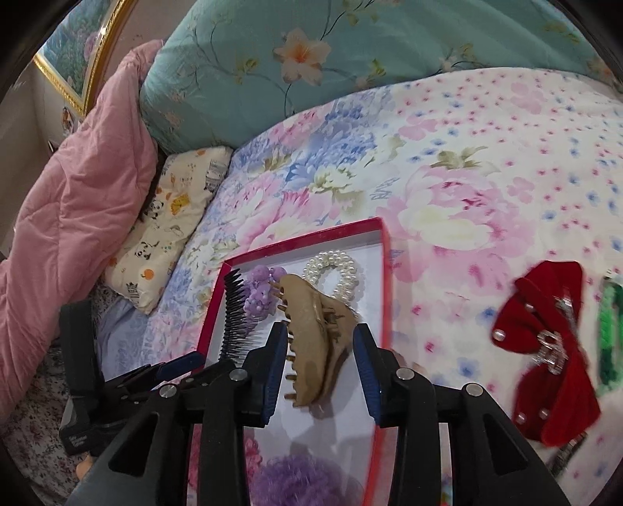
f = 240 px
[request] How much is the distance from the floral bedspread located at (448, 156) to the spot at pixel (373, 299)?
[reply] About 7.3 in.
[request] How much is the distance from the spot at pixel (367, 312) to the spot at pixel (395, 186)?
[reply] About 5.6 in.
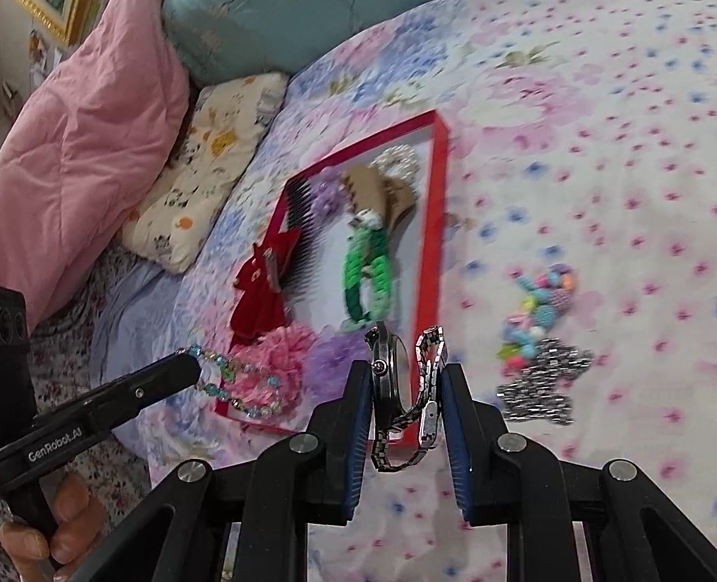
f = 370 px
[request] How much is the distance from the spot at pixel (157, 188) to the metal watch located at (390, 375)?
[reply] About 28.5 in.
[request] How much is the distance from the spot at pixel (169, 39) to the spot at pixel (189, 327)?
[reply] About 25.8 in.
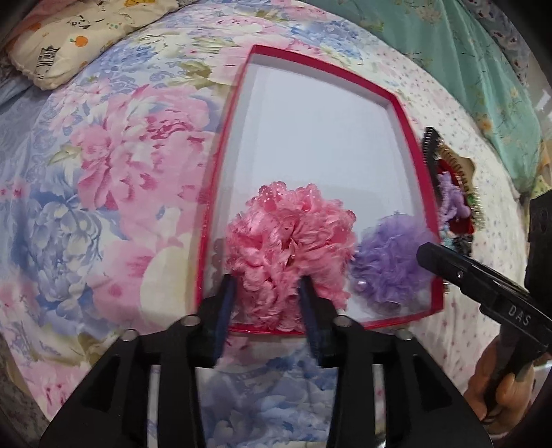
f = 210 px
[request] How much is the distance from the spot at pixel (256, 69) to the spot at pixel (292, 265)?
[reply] About 9.1 in.
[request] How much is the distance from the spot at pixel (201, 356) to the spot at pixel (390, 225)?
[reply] About 6.3 in.
